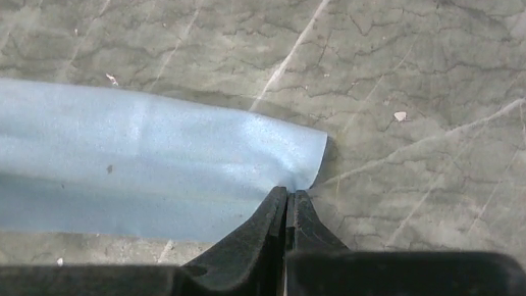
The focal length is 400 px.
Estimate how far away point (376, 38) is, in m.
0.15
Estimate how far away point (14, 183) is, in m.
0.17
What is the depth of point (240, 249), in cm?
9.0
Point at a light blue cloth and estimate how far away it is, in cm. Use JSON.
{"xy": [69, 157], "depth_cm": 16.2}
